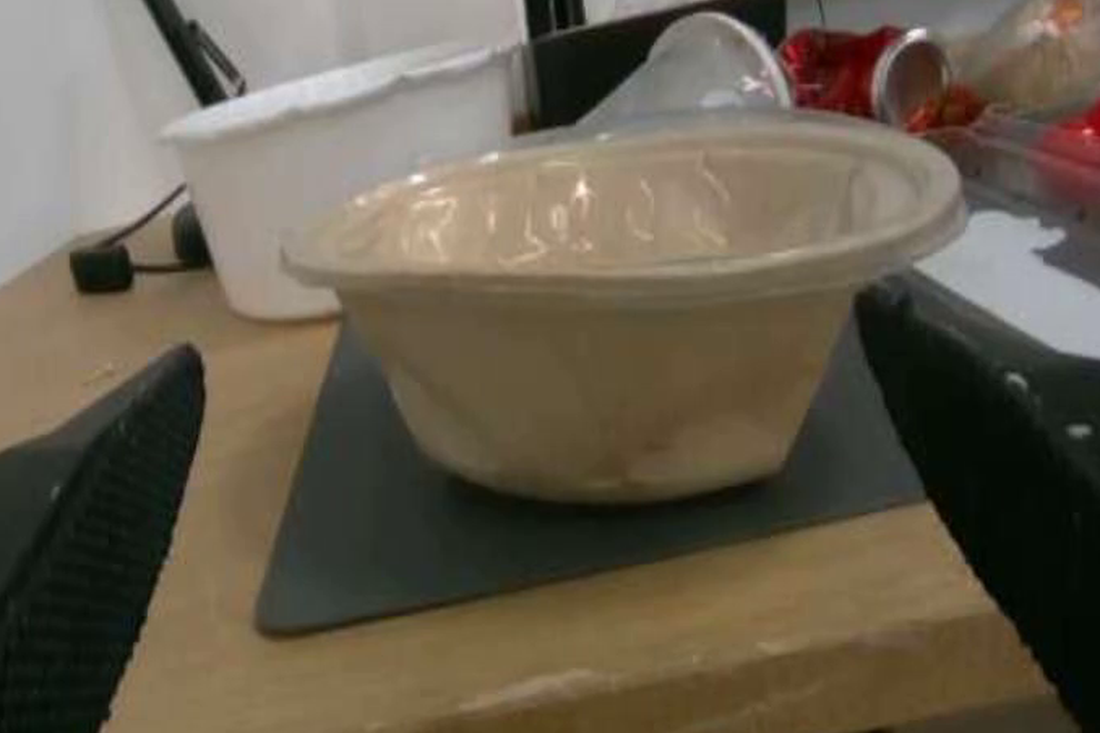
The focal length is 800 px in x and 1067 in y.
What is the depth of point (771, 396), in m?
0.20
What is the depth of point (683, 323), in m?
0.19
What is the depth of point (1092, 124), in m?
0.38
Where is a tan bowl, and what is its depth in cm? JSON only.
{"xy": [623, 317], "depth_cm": 18.7}
